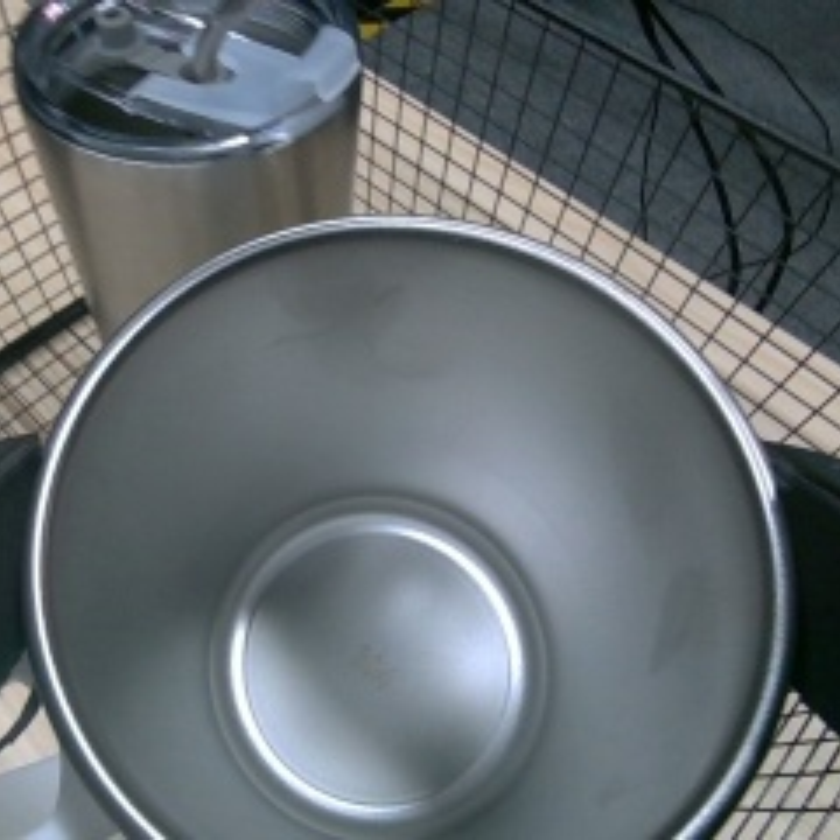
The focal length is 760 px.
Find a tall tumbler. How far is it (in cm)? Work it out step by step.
Location: (190, 96)
Edge pixels: (43, 168), (351, 168)
Apparent size = 351 - 43 = 308 px
Physical size ≈ 7.5 cm
Depth = focal length * physical size / apparent size = 760 * 7.5 / 308 = 18.5 cm
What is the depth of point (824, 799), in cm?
26.6
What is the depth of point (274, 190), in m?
0.181
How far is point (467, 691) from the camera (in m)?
0.107
